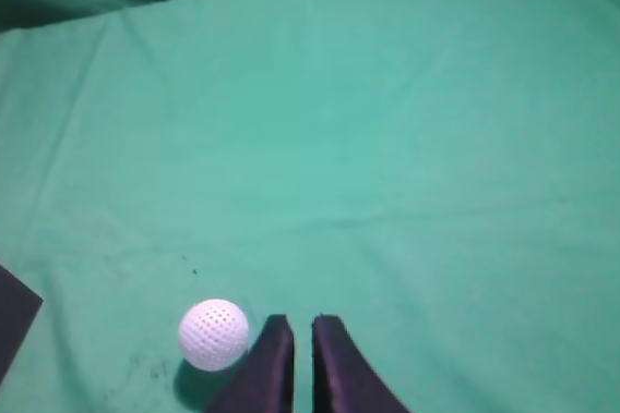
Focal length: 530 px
Tell me how much farther the gripper must advance to line up with the ball at [214, 333]. Roughly is fine. Something like 135 mm.
Which horizontal and vertical shift centers the end effector on the ball at [214, 333]? Roughly is fine. Go 43 mm to the left and 113 mm down.
